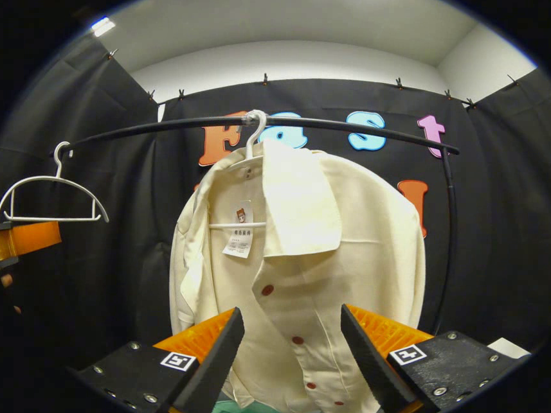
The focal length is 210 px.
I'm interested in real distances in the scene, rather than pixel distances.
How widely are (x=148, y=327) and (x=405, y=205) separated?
135.3 centimetres

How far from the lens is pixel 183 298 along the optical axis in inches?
9.62

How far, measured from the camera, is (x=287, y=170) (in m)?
0.218

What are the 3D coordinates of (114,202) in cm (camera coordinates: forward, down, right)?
(76.0, -2.9, -77.1)

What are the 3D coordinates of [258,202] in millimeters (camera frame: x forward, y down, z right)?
(302, -8, -25)

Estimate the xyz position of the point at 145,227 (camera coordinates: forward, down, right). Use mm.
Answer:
(940, 122, -696)

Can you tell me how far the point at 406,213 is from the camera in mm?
158

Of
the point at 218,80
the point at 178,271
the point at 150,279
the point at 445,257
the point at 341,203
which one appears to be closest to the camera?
the point at 341,203

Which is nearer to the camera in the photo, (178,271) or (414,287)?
(414,287)

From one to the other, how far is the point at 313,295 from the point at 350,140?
3.030 feet

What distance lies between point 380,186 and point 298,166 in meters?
0.090

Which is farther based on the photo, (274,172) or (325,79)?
(325,79)

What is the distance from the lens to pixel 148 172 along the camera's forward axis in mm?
1044

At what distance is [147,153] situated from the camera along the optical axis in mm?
1067

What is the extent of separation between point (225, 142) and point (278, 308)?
1.046m

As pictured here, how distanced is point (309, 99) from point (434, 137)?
0.766 metres

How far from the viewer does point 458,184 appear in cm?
78.2

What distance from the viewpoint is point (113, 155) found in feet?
2.517

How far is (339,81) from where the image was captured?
40.28 inches

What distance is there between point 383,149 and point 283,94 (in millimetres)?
671

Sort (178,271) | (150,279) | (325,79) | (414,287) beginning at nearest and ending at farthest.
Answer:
1. (414,287)
2. (178,271)
3. (150,279)
4. (325,79)

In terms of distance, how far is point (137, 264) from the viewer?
837mm

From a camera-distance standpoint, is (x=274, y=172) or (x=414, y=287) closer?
(x=414, y=287)
